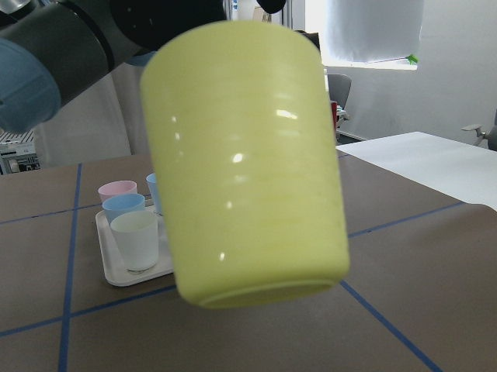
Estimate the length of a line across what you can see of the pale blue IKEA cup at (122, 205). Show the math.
Physical span ≈ 7.8 cm
Edges: (105, 212), (144, 197)
Span in the image = √((144 - 105)² + (212 - 197)²) = 42 px
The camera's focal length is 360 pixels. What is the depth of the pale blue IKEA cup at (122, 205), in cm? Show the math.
Distance from the camera = focal length · physical span / span in the image = 360 · 7.8 / 42 = 66.9 cm
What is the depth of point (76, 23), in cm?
35.9
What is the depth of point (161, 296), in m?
0.549
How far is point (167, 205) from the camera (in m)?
0.135
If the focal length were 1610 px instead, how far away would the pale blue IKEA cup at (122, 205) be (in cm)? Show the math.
Distance from the camera = focal length · physical span / span in the image = 1610 · 7.8 / 42 = 299.0 cm
